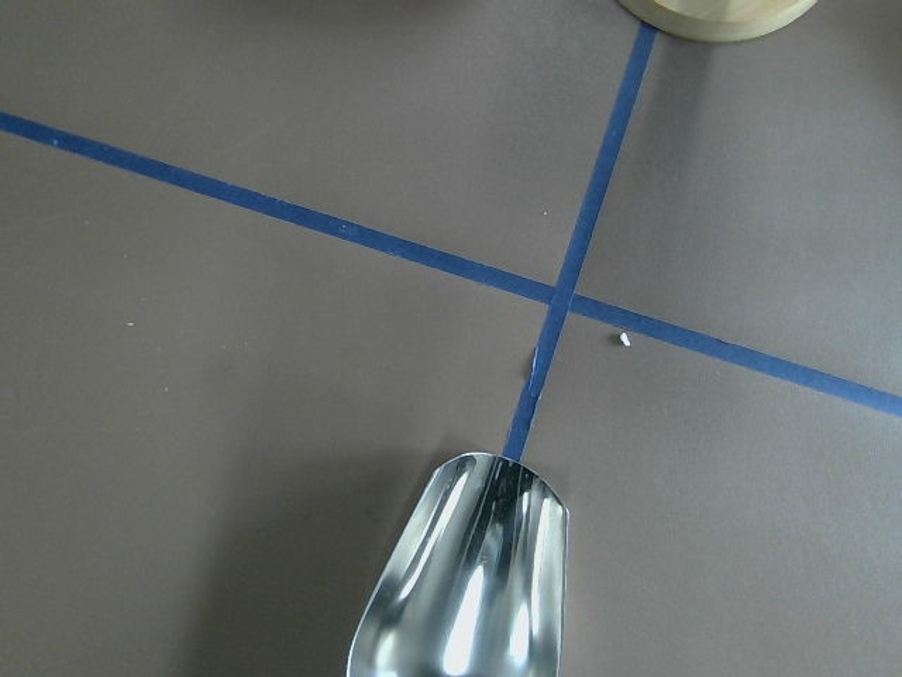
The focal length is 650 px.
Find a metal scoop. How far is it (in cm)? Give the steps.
Position in the image: (468, 595)
Edge pixels: (388, 563), (564, 570)
Size in the image = √((564 - 388)² + (570 - 563)²) = 176 px
Physical size ≈ 8.9 cm
Depth = focal length · physical size / size in the image = 650 · 8.9 / 176 = 32.9 cm
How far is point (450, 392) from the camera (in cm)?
34.5
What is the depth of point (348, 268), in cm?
34.9
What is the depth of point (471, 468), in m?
0.33
